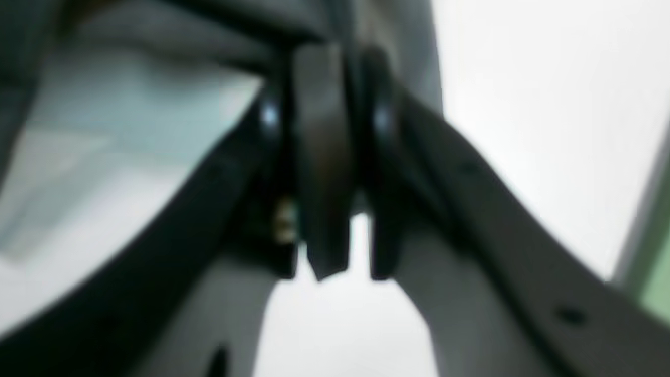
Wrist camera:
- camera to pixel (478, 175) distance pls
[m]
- 0.081 metres
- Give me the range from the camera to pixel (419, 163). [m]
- 0.086 metres
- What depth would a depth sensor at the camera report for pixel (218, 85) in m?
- 0.152 metres
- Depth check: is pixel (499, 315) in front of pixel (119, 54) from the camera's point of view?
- yes
